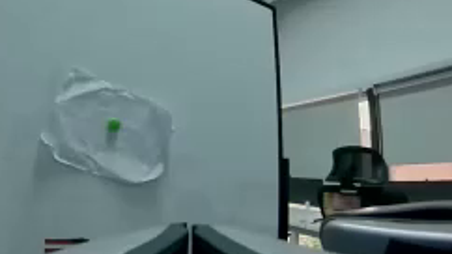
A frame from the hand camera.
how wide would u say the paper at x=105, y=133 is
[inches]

11.2 in

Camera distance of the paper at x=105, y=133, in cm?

63.1 cm

